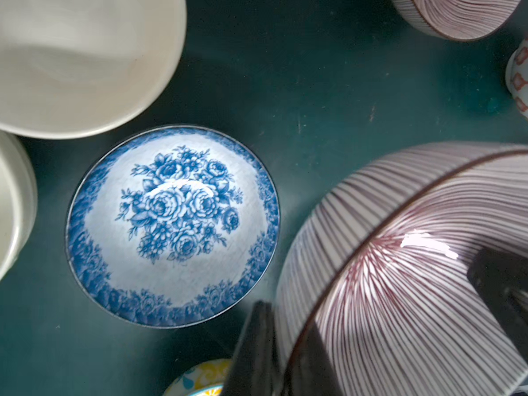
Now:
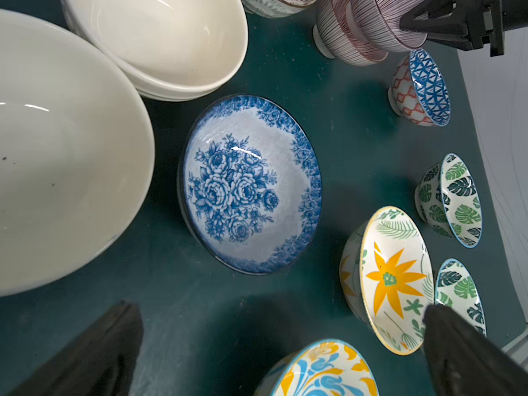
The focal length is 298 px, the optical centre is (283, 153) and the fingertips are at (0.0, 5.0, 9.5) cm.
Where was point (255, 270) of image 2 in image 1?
[157, 322]
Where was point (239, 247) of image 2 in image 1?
[173, 270]
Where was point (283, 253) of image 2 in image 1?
[206, 301]
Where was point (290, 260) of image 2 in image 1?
[207, 315]
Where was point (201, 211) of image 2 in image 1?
[139, 226]
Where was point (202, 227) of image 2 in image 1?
[131, 248]
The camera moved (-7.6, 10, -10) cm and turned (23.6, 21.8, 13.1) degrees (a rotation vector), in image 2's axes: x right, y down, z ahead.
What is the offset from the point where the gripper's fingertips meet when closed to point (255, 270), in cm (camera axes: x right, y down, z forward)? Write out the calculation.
Match in image 1: (157, 322)
Lens distortion: small
With the camera's turn undone = (157, 322) rotated by (-23.6, -21.8, -13.1) degrees = (-45, 768)
Shift in y = 768 − 270 = 498 px
Pixels from centre = 768 − 153 = 615 px
Depth = (focal length × move down − pixels from centre × move ahead) ÷ shift = (298 × 10 − 615 × (-10)) ÷ 498 = (2980 − (-6150)) ÷ 498 = 9130 ÷ 498 = 18.3 cm
Right of the camera ≈ -1.7 cm
Down from the camera ≈ 6.7 cm
Offset = (right, down, depth) − fingertips = (-1.7, 6.7, 18.3) − (0.0, 5.0, 9.5) = (-1.7, 1.7, 8.8) cm
Between the fingers? no
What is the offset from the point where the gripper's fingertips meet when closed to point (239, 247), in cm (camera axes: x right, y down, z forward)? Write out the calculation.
Match in image 1: (173, 270)
Lens distortion: small
With the camera's turn undone = (173, 270) rotated by (-23.6, -21.8, -13.1) degrees = (2, 593)
Shift in y = 593 − 247 = 346 px
Pixels from centre = 593 − 153 = 440 px
Depth = (focal length × move down − pixels from centre × move ahead) ÷ shift = (298 × 10 − 440 × (-10)) ÷ 346 = (2980 − (-4400)) ÷ 346 = 7380 ÷ 346 = 21.3 cm
Right of the camera ≈ -3.1 cm
Down from the camera ≈ 6.3 cm
Offset = (right, down, depth) − fingertips = (-3.1, 6.3, 21.3) − (0.0, 5.0, 9.5) = (-3.1, 1.3, 11.8) cm
Between the fingers? no
